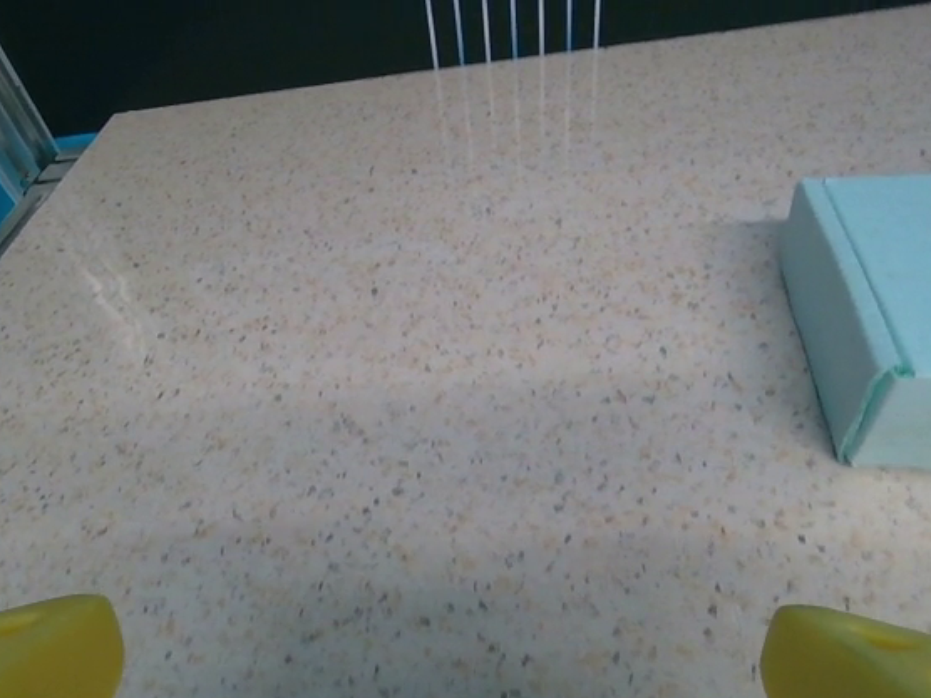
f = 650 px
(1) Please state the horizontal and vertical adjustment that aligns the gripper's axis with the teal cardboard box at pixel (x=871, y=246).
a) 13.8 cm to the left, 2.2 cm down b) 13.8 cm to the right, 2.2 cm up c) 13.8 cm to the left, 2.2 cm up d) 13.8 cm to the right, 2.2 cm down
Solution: b
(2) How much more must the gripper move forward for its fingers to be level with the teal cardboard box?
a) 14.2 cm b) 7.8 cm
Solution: a
